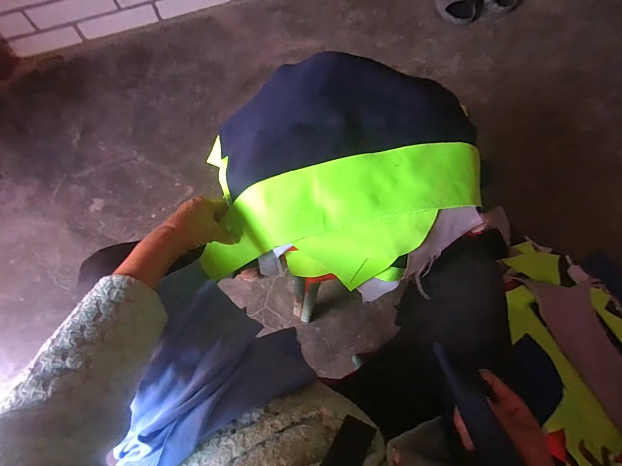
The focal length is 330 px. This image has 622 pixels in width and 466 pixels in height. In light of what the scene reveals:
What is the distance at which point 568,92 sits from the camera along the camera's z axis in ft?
3.349

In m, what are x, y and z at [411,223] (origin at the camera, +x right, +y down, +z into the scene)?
(0.123, -0.011, 0.402)

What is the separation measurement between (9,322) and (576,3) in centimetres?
194.2

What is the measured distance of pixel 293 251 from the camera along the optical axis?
16.39 inches

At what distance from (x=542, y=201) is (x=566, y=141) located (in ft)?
0.633

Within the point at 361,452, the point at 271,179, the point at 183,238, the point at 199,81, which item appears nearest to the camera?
the point at 361,452

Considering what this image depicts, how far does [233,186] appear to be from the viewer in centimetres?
44.9

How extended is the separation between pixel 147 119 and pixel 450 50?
958 mm

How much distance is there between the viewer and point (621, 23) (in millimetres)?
1102

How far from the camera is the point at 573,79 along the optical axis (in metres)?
1.019

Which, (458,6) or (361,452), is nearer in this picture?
(361,452)

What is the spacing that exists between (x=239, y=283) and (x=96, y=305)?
0.518 metres

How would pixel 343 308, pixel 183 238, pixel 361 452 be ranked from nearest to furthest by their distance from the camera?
pixel 361 452 → pixel 183 238 → pixel 343 308

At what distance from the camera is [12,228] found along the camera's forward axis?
0.829 metres

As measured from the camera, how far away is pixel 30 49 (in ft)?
3.106

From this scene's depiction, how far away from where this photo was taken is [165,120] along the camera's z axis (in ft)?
3.112

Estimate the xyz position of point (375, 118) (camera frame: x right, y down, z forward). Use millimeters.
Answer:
(87, -154, 441)

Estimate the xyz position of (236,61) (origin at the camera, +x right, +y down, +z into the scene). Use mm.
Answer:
(-234, -538, 1025)

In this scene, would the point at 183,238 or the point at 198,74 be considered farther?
the point at 198,74

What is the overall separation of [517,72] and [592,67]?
224mm

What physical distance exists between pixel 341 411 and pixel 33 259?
2.798 ft

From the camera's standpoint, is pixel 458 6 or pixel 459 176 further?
pixel 458 6

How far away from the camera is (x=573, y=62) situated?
1.072 m
